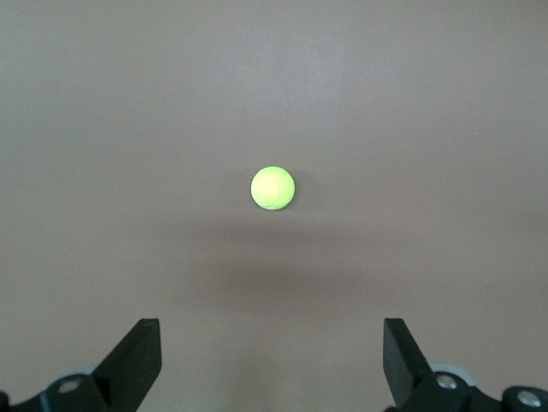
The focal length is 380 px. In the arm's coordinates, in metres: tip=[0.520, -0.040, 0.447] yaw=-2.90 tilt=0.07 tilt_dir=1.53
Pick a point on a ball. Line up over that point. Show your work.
Ball: pixel (273, 188)
Spot straight below the gripper: (295, 177)
Offset right in the image ~ -0.033 m
Offset up in the image ~ -0.007 m
Image right, in the arm's axes = (cos(yaw), sin(yaw)) = (cos(-2.90), sin(-2.90)) = (-0.971, -0.239)
Image up, in the arm's axes = (-sin(yaw), cos(yaw)) = (0.239, -0.971)
Move = offset right * image right + offset up * image up = -0.033 * (-0.971, -0.239) + (-0.007) * (0.239, -0.971) = (0.030, 0.015) m
Target = tip + move = (0.520, -0.040) + (0.030, 0.015) = (0.550, -0.025) m
Distance to move = sqrt(0.030**2 + 0.015**2) = 0.034 m
Lined up to begin with (within 0.02 m)? 0.034 >= 0.02, so no
